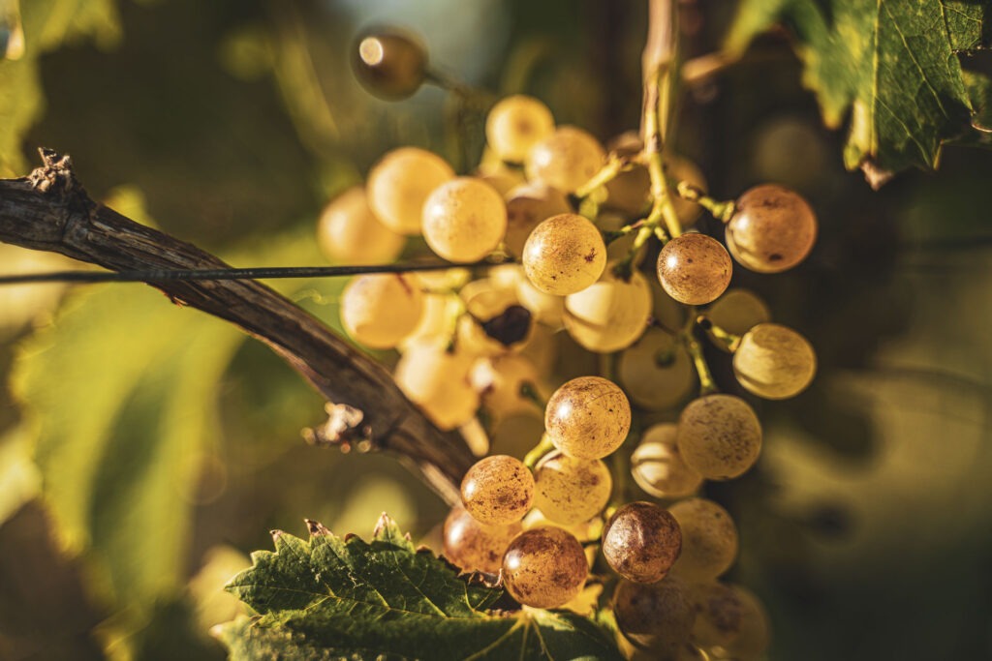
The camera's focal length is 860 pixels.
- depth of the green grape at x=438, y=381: 145 millimeters.
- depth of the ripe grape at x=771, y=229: 124 millimeters.
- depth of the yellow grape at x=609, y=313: 126 millimeters.
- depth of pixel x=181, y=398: 200 millimeters.
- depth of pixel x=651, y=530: 113 millimeters.
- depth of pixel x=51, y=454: 181 millimeters.
